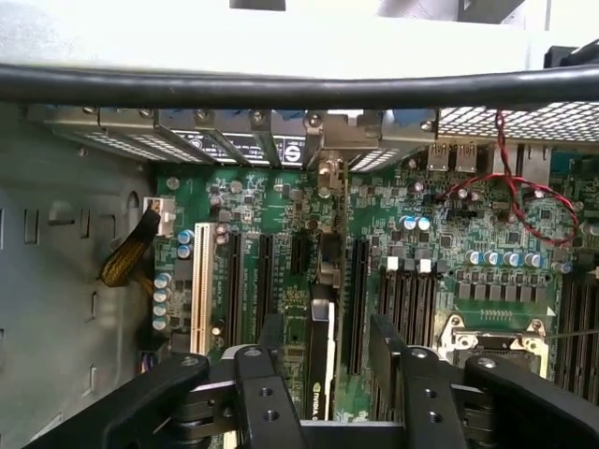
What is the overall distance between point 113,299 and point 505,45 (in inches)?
8.51

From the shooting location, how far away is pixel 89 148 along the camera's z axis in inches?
6.87

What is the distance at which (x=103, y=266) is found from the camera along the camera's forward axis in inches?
7.03

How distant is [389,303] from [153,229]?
154 millimetres

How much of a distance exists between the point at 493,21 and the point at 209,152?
209mm

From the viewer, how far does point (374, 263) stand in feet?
0.806

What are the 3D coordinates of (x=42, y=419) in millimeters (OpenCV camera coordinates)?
(-108, 81, 154)

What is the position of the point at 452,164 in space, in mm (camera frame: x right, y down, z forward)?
(97, -41, 231)

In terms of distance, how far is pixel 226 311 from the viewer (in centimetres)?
24.6

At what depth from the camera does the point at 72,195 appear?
0.165m

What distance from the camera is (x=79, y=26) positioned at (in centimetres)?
8.9

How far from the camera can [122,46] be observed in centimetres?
9.0

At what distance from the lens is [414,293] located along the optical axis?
0.794 ft

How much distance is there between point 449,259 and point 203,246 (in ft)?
0.531

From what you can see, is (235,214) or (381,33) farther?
(235,214)

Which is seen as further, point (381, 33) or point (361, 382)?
point (361, 382)

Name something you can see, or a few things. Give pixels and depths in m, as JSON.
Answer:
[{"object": "gpu", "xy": [321, 379], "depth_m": 0.168}, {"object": "motherboard", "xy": [441, 234], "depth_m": 0.245}]

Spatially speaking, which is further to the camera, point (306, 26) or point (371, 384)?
point (371, 384)
